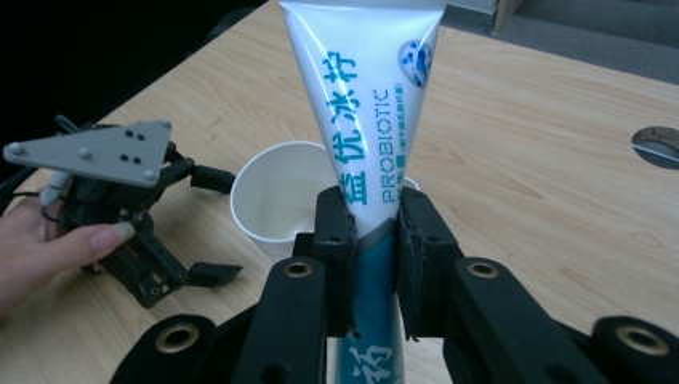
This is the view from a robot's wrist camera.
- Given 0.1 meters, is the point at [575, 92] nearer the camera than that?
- No
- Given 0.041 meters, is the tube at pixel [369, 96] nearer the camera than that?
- No
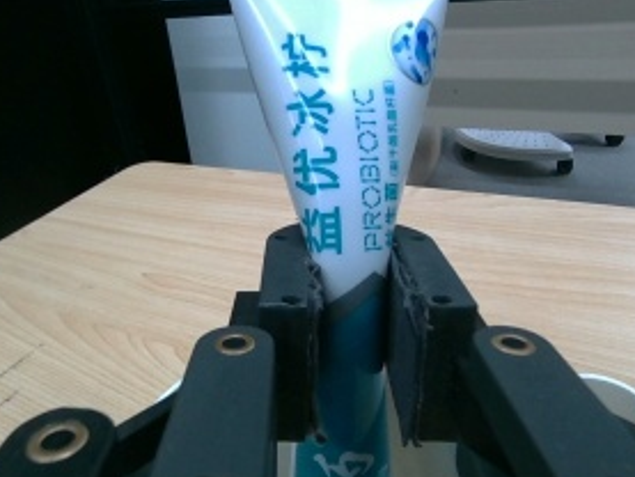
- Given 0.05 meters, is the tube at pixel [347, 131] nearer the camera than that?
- No
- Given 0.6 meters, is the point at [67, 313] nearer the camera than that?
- Yes
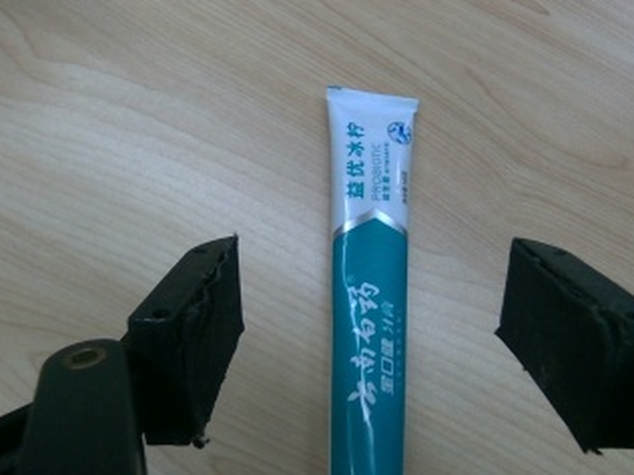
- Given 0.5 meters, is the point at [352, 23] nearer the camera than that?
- Yes
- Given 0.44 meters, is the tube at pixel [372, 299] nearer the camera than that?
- Yes
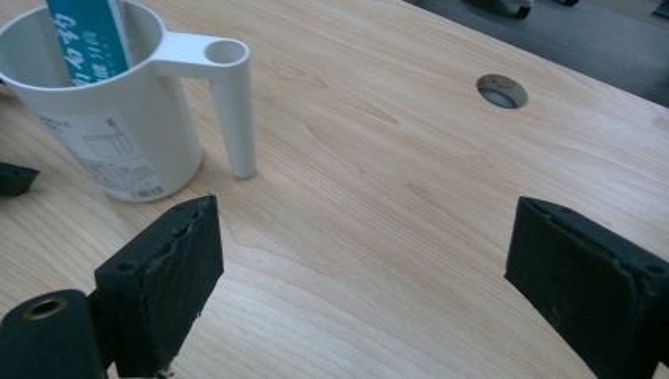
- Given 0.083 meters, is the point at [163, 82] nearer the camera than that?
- No
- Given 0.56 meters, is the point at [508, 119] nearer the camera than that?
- Yes
